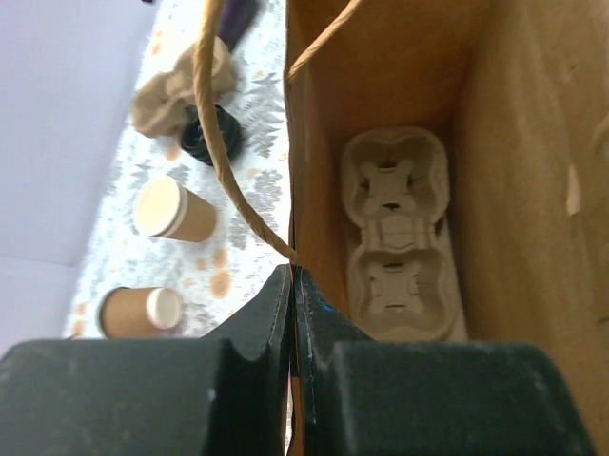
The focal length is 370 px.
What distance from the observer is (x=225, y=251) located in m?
0.571

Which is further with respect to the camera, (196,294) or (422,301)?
(196,294)

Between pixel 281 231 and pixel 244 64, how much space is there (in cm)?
33.1

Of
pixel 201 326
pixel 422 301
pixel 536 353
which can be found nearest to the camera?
pixel 536 353

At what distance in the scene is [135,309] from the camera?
537mm

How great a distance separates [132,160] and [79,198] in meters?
0.135

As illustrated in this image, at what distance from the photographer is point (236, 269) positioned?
552 millimetres

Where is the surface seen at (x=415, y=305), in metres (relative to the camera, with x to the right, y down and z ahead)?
(0.108, 0.068, 0.340)

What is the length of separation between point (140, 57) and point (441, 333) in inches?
34.03

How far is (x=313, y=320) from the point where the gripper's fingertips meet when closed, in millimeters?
60

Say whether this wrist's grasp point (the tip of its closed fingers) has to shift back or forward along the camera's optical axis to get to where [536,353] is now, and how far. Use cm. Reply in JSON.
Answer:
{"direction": "back", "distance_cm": 11.5}

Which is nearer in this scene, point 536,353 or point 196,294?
point 536,353

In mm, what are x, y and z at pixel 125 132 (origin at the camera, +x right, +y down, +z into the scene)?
(-368, -212, 794)

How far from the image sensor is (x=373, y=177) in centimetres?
36.2

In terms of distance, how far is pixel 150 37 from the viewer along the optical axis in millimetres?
841

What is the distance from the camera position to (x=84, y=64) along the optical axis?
2.449 feet

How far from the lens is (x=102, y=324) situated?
546mm

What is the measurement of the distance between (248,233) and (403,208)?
0.267 metres

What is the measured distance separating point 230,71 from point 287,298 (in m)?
0.594

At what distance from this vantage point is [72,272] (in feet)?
2.472

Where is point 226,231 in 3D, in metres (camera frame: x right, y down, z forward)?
(-0.109, 0.000, 0.580)

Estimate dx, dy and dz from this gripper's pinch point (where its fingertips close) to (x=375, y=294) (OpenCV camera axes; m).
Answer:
(0.074, 0.041, 0.198)

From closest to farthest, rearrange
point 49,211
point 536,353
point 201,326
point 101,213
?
point 536,353 < point 201,326 < point 49,211 < point 101,213

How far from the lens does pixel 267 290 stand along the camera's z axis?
0.372ft

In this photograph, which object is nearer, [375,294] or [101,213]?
[375,294]

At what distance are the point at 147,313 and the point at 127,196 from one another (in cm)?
29.8

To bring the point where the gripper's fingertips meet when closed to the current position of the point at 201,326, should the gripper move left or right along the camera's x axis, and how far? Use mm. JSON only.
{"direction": "left", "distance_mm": 142}
